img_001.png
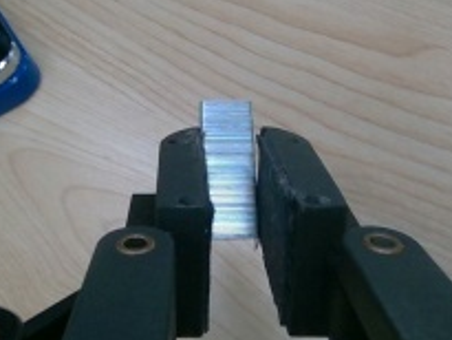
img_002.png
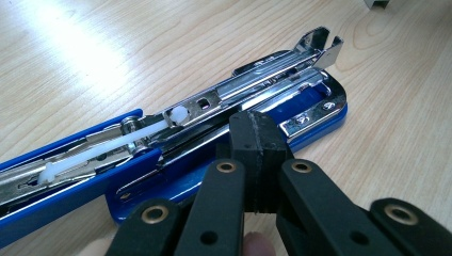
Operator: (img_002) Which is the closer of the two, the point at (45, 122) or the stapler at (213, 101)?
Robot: The stapler at (213, 101).
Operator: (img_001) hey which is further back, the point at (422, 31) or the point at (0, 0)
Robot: The point at (0, 0).
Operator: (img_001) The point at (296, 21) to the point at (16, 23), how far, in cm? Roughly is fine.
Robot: ~13 cm.
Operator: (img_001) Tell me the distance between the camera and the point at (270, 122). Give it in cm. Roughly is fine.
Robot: ~18 cm.
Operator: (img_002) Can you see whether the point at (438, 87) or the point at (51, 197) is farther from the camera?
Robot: The point at (438, 87).
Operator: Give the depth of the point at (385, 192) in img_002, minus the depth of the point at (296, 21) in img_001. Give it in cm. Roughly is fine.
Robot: -9 cm.
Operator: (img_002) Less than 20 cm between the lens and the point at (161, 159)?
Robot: Yes.
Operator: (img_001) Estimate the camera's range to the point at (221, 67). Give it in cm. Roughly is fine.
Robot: ~19 cm.
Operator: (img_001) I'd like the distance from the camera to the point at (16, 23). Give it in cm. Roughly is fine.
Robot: ~22 cm.
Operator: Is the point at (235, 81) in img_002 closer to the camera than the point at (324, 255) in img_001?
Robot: No.
